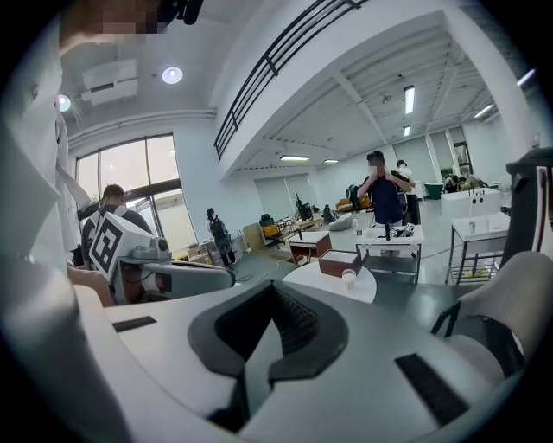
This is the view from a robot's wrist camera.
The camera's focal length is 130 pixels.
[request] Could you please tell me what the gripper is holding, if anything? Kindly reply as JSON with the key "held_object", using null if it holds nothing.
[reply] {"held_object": null}
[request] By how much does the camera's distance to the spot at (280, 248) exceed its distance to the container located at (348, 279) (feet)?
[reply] 11.9 feet more distance.
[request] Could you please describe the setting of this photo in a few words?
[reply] A large indoor workshop or office
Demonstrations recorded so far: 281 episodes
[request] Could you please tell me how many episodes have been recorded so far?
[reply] So far, 281 episodes have been recorded.
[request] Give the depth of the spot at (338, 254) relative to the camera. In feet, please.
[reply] Approximately 2.3 feet.
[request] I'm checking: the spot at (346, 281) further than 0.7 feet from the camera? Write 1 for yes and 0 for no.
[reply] 1
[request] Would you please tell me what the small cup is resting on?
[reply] The small cup is on a white round-edged table.
